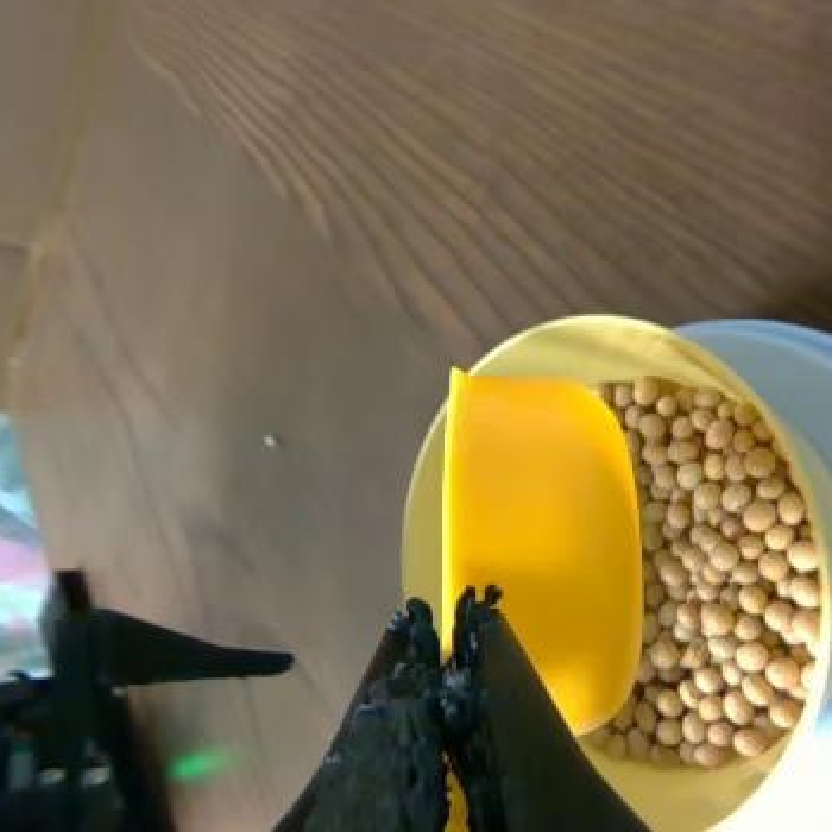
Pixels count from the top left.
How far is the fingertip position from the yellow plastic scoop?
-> 1.3 in
